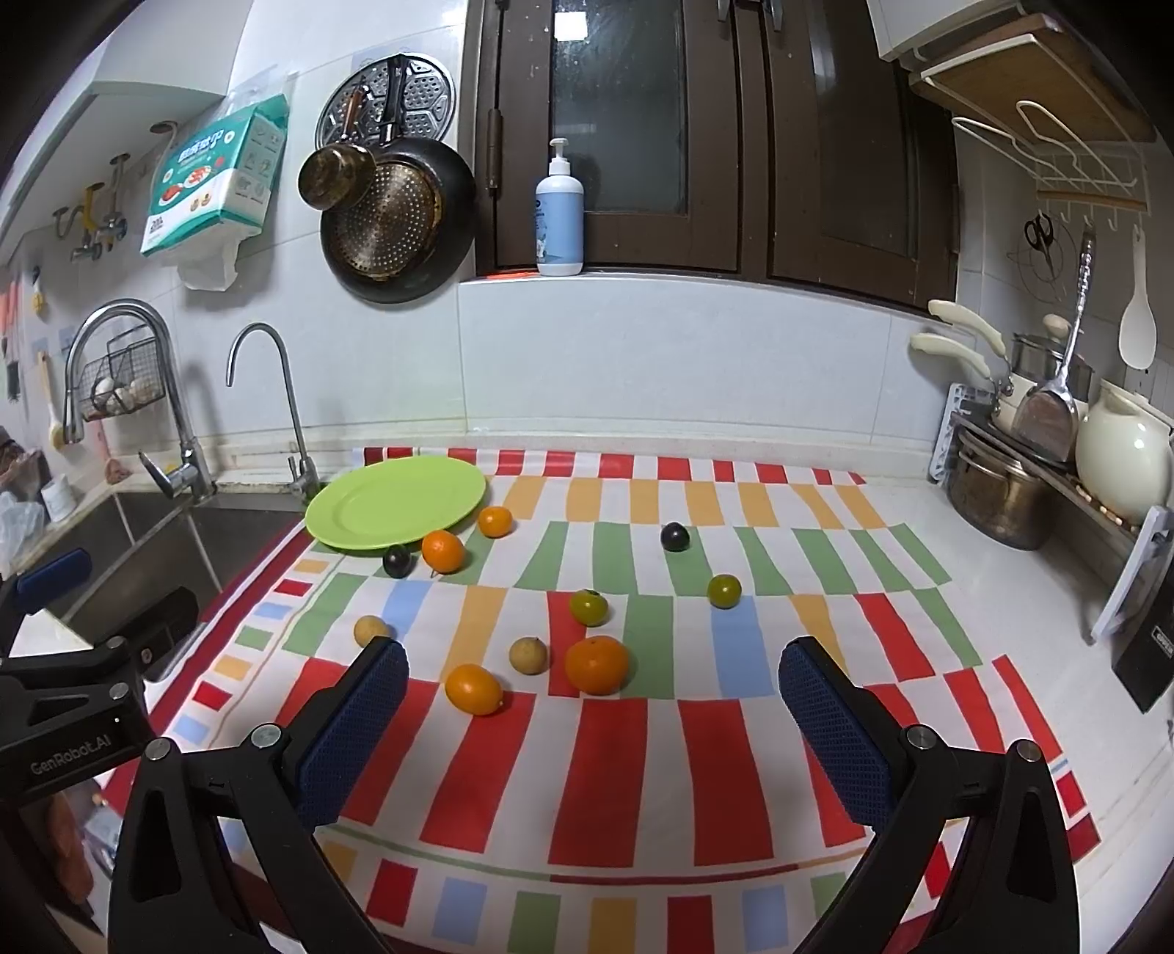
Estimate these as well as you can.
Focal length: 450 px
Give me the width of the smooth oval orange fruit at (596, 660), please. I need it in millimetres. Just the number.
41

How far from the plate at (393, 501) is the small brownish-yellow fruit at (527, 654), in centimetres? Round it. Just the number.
30

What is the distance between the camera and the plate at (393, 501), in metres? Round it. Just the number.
0.49

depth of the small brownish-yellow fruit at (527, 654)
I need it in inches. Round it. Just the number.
11

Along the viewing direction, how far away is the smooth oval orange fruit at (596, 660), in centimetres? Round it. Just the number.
27

